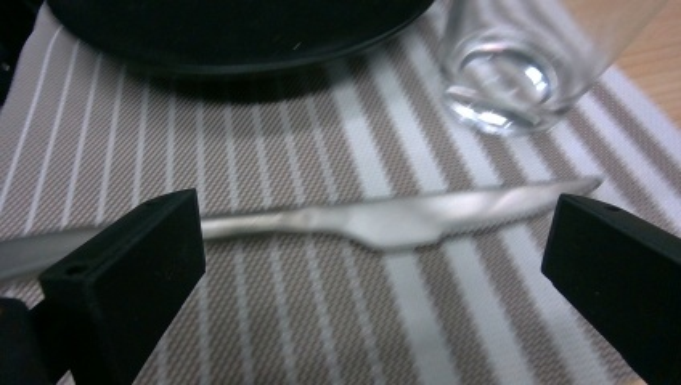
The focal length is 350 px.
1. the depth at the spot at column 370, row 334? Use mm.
111
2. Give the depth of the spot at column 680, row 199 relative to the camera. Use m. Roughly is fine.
0.14
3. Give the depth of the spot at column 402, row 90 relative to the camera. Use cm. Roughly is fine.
17
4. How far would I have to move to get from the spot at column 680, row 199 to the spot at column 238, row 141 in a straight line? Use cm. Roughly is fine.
18
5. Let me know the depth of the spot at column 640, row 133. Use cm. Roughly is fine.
16
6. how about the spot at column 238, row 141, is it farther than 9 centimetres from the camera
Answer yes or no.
Yes.
